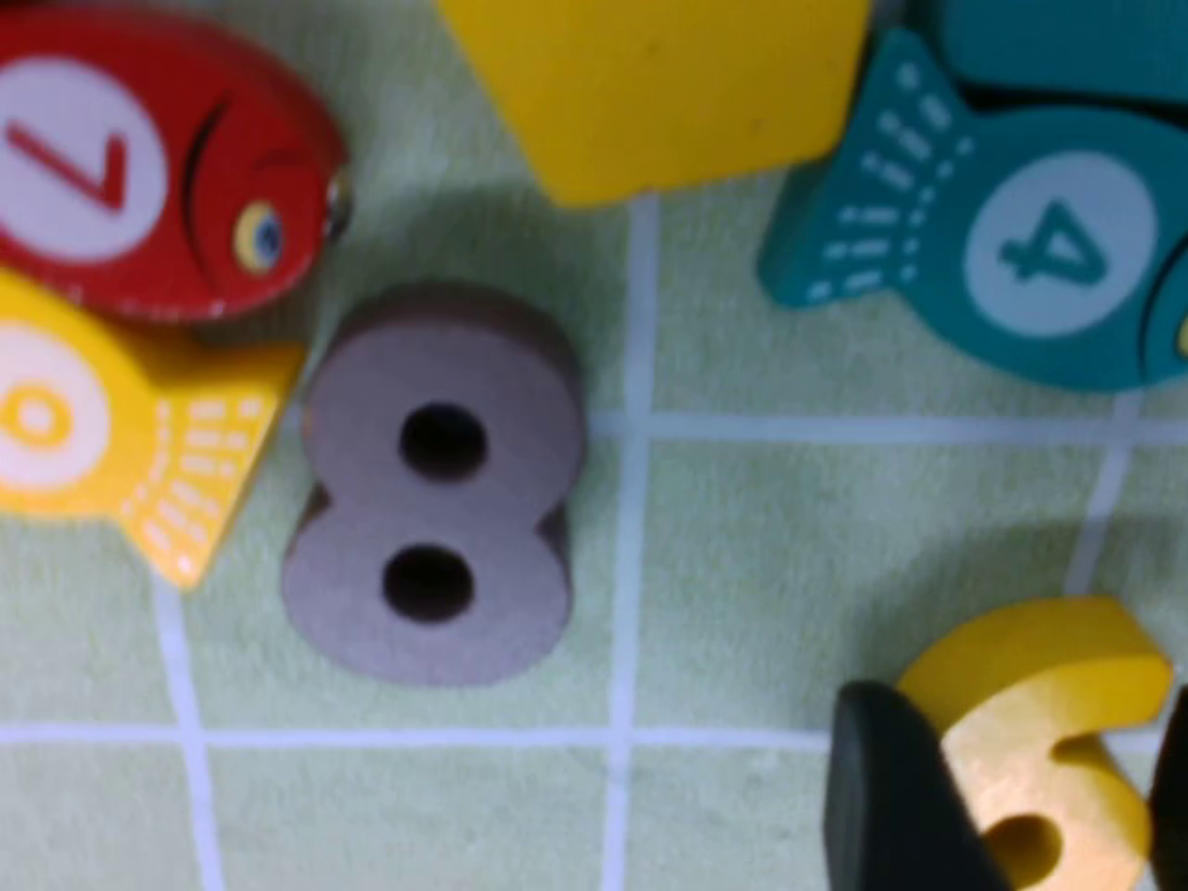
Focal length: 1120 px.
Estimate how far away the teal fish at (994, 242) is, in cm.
8.8
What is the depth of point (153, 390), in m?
0.09
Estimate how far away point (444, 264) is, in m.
0.10
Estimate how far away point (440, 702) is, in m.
0.12
